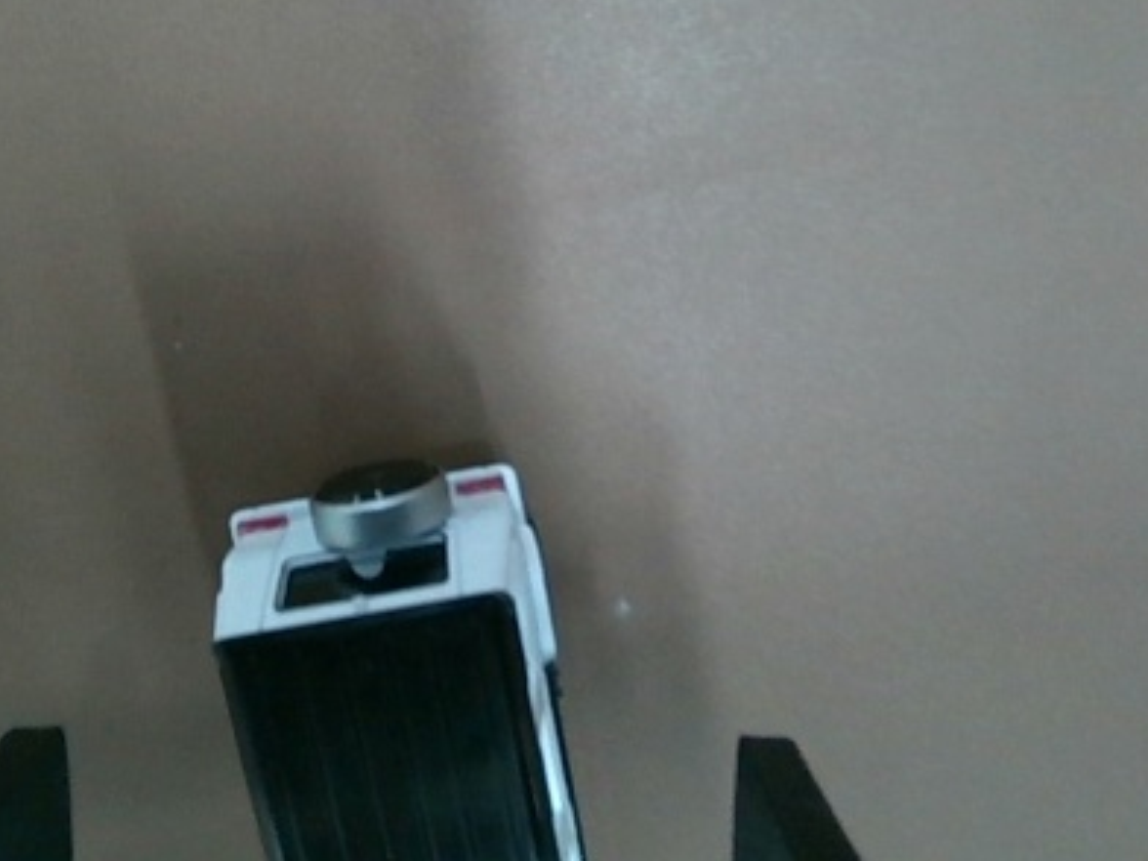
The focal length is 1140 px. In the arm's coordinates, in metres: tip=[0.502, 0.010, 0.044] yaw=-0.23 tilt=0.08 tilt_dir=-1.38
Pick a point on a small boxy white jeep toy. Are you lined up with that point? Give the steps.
Small boxy white jeep toy: at (405, 803)
Going straight down, the gripper lands at: (413, 765)
Gap right in the picture ≈ -0.001 m
Gap up in the picture ≈ -0.003 m
Picture right, in the arm's axes = (cos(yaw), sin(yaw)) = (cos(-0.23), sin(-0.23)) = (0.974, -0.228)
Picture up, in the arm's axes = (-sin(yaw), cos(yaw)) = (0.228, 0.974)
Move = gap right × picture right + gap up × picture up = -0.001 × (0.974, -0.228) + (-0.003) × (0.228, 0.974) = (-0.002, -0.003) m
New position = tip + move = (0.502, 0.010) + (-0.002, -0.003) = (0.500, 0.007) m
Length of the move = √((-0.002)² + (-0.003)²) = 0.004 m
Lined up (within 0.02 m)? 0.004 < 0.02, so yes
